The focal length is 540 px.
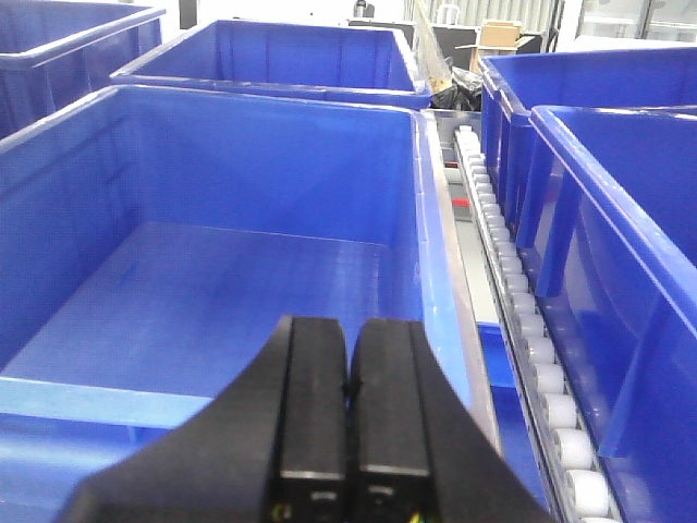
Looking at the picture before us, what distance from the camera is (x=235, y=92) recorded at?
0.571 metres

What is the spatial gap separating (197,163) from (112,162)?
8.6cm

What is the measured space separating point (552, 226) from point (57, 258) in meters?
0.448

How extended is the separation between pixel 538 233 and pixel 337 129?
24.8 centimetres

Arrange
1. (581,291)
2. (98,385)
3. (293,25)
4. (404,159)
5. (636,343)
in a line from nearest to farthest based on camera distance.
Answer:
(636,343) < (98,385) < (581,291) < (404,159) < (293,25)

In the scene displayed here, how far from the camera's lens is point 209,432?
0.076 m

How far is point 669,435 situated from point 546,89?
71.8 centimetres

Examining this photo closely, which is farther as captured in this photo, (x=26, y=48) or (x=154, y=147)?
(x=26, y=48)

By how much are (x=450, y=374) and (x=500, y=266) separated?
0.444m

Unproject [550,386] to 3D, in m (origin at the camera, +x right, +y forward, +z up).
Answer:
(0.184, 0.464, -0.126)

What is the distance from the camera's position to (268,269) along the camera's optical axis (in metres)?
0.567

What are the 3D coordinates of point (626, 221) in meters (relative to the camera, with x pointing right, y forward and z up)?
(0.187, 0.349, 0.011)

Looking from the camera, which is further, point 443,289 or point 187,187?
point 187,187

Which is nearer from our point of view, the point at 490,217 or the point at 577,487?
the point at 577,487

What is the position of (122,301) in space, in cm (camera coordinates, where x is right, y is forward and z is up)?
(-19.6, 50.6, -5.8)

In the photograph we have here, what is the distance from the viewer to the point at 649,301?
328 millimetres

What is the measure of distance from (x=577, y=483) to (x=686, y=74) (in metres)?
0.785

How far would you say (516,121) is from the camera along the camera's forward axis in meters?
0.619

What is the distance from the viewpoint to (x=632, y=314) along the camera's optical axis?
356 millimetres

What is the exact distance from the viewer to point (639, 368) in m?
0.340

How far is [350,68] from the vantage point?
1015 millimetres

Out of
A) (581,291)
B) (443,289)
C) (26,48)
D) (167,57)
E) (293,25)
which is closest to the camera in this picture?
(443,289)

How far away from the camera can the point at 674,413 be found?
1.000 feet
